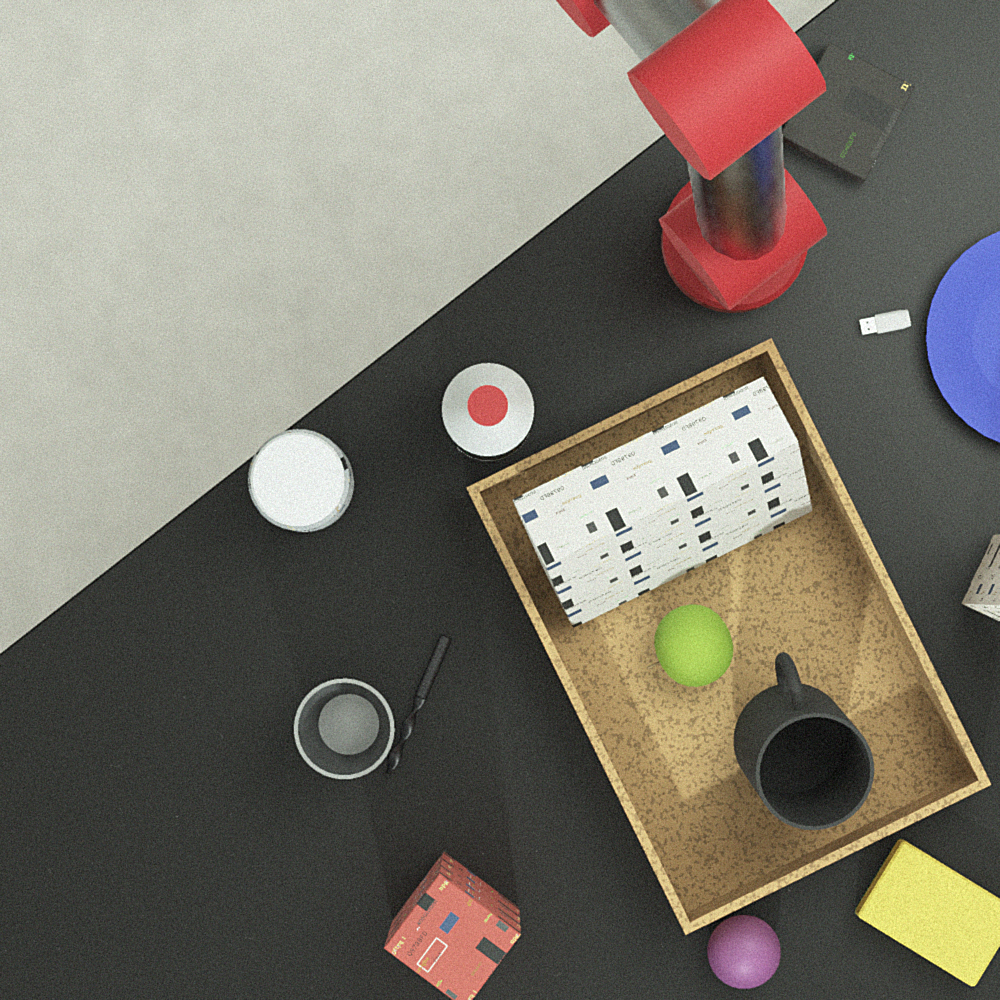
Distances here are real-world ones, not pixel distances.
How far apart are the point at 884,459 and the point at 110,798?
66.3 cm

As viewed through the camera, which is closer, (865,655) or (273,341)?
(865,655)

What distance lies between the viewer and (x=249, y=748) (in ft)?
9.36

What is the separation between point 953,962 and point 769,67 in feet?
2.78

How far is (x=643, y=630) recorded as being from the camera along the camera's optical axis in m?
2.85

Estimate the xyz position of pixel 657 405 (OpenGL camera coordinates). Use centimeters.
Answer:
(12.2, 7.3, -281.5)

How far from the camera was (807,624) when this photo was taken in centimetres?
285.2

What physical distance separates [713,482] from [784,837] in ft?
1.07

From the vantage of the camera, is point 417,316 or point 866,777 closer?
point 866,777

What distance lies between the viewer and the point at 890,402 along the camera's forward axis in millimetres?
2859

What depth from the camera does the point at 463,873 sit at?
278.5 cm

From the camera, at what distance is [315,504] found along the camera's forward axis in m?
2.74

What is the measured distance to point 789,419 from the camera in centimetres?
285.6

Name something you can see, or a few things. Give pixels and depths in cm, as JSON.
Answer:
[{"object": "mug", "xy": [802, 753], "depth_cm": 282.5}, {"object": "box", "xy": [454, 929], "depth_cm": 263.5}]

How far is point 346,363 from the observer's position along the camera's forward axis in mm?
3801

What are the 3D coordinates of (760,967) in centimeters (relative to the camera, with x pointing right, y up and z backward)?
(20.0, -35.9, -279.6)

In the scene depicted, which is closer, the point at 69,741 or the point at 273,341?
the point at 69,741

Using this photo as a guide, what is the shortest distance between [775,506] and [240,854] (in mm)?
500
